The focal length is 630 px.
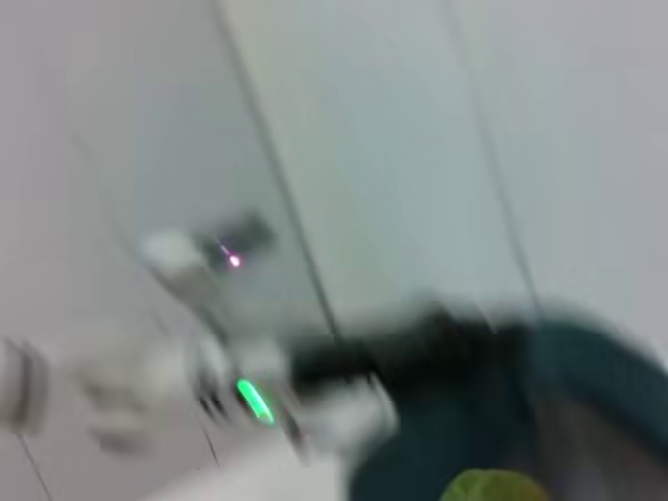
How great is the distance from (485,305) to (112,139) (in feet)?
2.903

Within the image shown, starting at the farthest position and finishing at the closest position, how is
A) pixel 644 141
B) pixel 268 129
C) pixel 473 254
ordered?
1. pixel 268 129
2. pixel 473 254
3. pixel 644 141

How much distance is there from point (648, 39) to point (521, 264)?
11.67 inches

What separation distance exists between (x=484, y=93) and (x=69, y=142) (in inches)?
37.86

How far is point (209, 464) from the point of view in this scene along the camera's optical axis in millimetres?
1569

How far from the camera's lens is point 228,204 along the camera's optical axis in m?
1.408

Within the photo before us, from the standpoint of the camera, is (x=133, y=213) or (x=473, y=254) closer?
(x=473, y=254)

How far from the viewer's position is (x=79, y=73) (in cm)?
125.5

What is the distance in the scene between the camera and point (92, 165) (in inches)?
51.98

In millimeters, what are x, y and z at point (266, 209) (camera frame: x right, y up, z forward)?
(-169, 99, 1431)

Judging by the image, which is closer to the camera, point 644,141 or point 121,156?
point 644,141

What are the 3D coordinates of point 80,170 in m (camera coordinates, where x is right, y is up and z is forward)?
(-0.538, 0.170, 1.319)

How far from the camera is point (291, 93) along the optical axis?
3.588 feet

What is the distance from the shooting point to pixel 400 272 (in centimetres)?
100.4

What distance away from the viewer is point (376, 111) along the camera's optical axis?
839 mm

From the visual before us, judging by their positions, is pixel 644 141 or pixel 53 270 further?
pixel 53 270

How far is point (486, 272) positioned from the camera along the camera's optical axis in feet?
2.521

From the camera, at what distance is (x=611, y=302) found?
605 mm

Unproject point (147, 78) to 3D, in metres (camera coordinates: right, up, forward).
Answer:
(-0.391, 0.352, 1.287)

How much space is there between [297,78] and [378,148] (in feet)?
0.788

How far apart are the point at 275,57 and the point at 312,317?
66.2 cm

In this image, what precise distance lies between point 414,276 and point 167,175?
2.167 ft

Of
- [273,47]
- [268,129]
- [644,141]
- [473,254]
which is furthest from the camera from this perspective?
[268,129]
